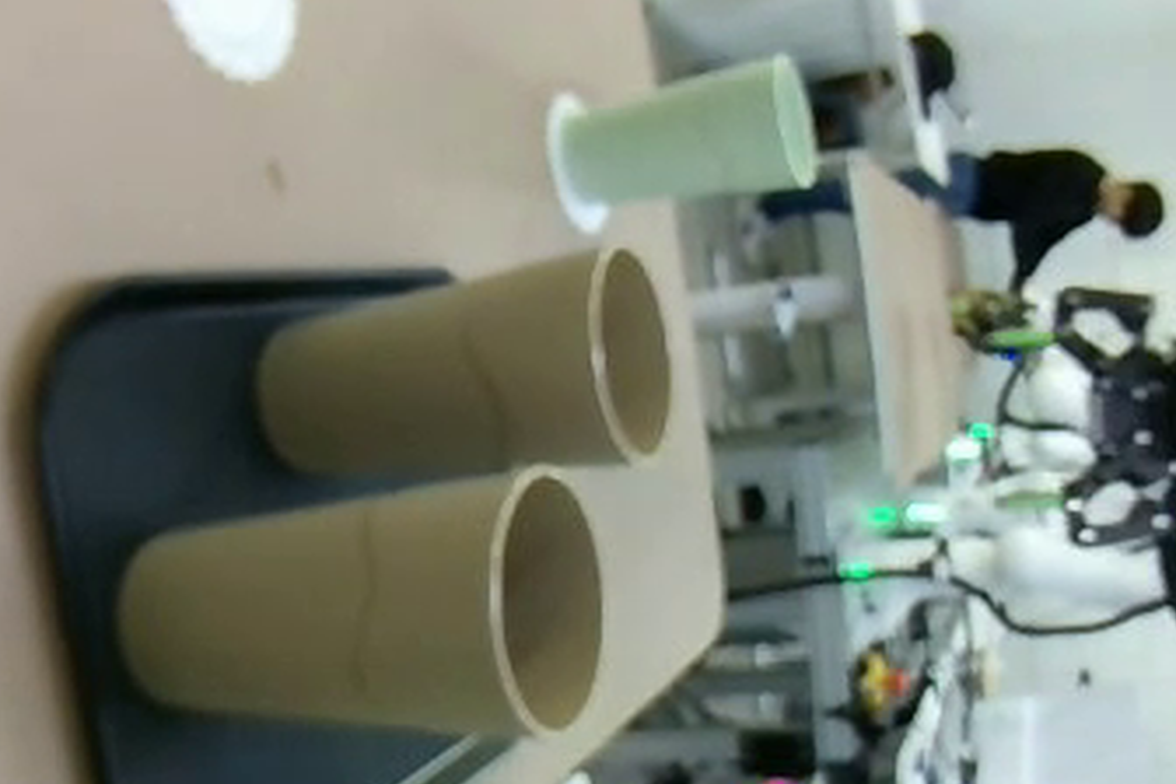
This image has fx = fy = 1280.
Measured end to end, the tan cup at (428, 607) is approximately 16.9 cm.
The distance between the lens and the tan cup at (428, 607) is 37.2 cm.
The tan cup at (428, 607) measures 7.0 cm across.
